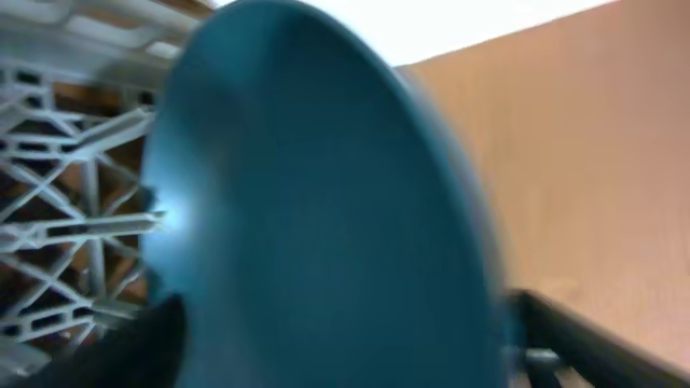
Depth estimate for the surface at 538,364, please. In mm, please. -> About 81 millimetres.
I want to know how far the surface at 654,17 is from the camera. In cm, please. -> About 35.0 centimetres.
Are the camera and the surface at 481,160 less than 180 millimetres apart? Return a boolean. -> False
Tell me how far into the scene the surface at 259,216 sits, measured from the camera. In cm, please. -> About 17.4 centimetres.
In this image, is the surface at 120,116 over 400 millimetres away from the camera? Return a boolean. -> False
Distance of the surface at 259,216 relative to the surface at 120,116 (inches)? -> About 4.8 inches.
